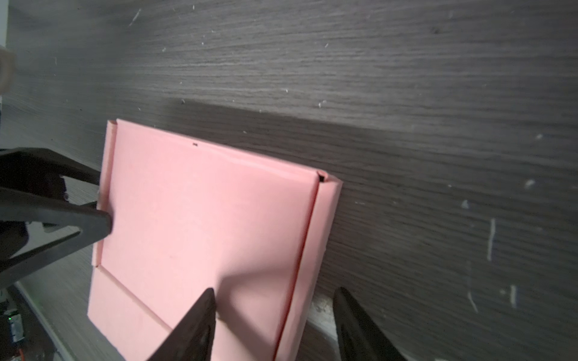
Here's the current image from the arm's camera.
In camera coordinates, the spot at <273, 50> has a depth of 5 inches.
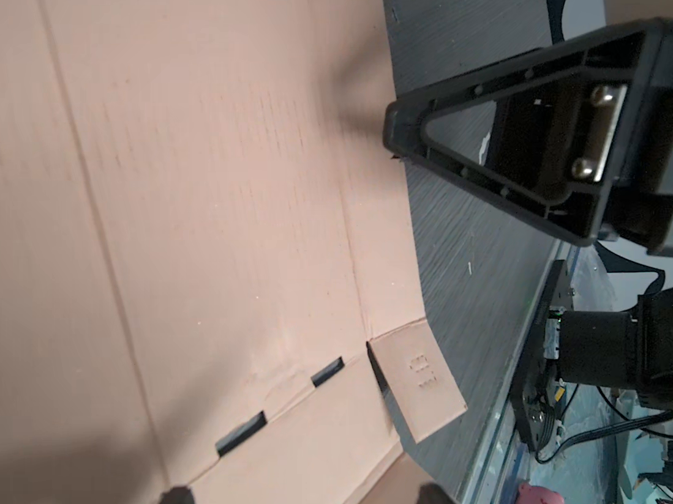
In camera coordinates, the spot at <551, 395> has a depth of 14 inches.
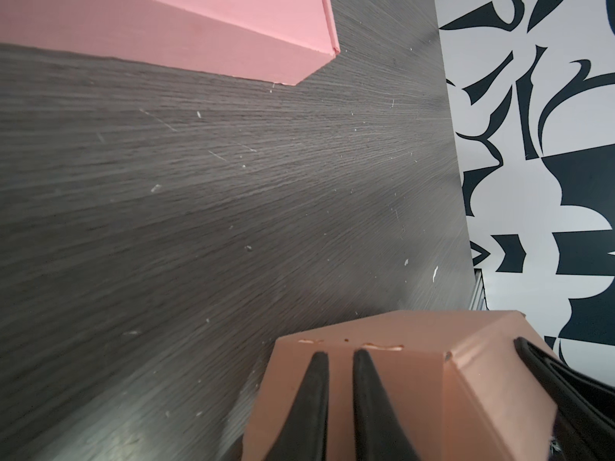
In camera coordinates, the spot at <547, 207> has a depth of 20 inches.
